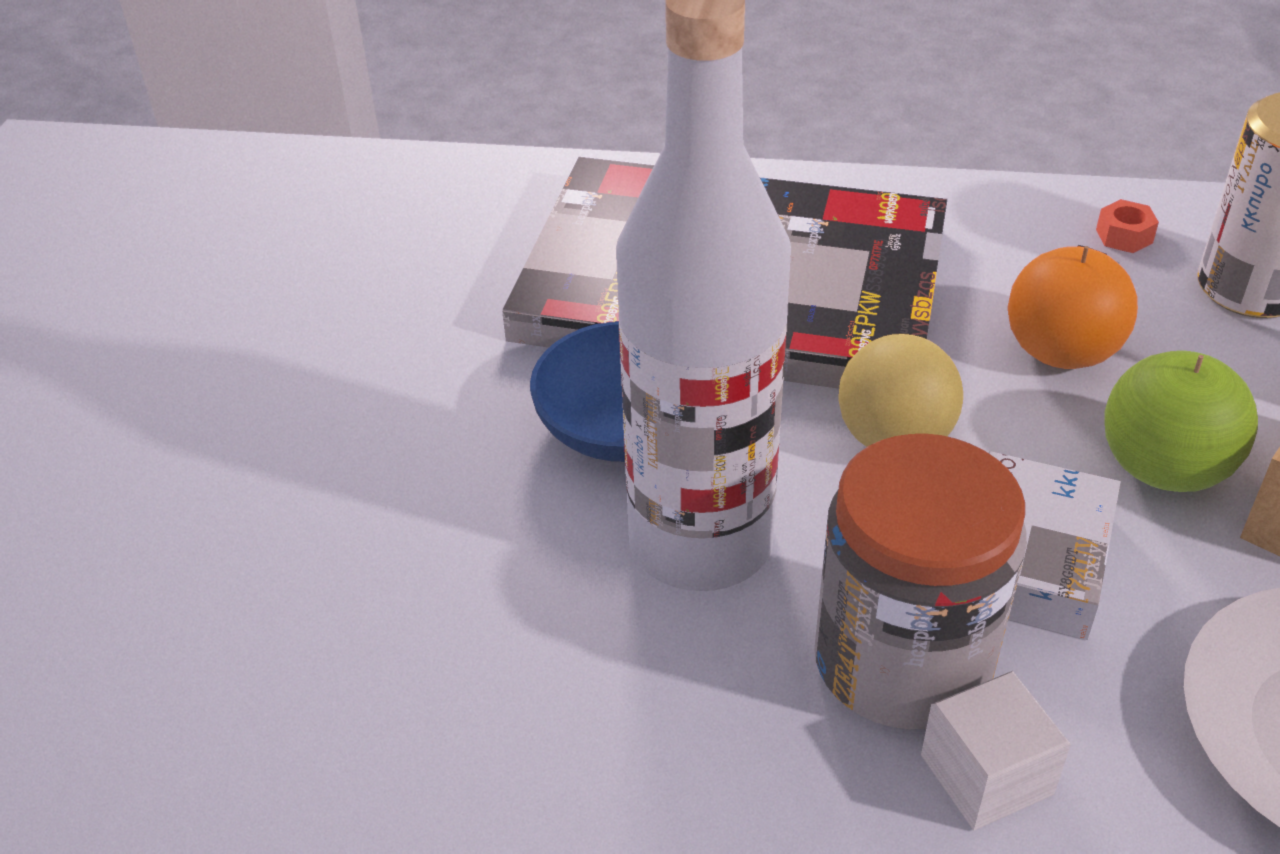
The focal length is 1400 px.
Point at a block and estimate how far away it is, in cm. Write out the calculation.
Pixel: (994, 749)
Opposite edges: (957, 694), (1033, 803)
Size in the image = √((1033 - 957)² + (803 - 694)²) = 133 px
Physical size ≈ 5.9 cm
Depth = focal length · physical size / size in the image = 1400 · 5.9 / 133 = 62.1 cm
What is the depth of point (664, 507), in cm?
67.1
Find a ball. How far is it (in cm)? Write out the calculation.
Pixel: (900, 390)
Opposite edges: (839, 396), (960, 379)
Size in the image = √((960 - 839)² + (396 - 379)²) = 122 px
Physical size ≈ 6.4 cm
Depth = focal length · physical size / size in the image = 1400 · 6.4 / 122 = 73.4 cm
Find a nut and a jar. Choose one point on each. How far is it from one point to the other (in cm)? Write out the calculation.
Nut: pixel (1127, 226), depth ≈ 89.3 cm
Jar: pixel (917, 575), depth ≈ 57.0 cm
Offset in the image plane ≈ 27.4 cm
Depth offset = 89.3 - 57.0 = 32.3 cm
Straight-line distance = √(offset in the image plane² + depth offset²) = √(27.4² + 32.3²) = 42.4 cm
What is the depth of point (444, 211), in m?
0.954
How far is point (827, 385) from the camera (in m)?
0.815
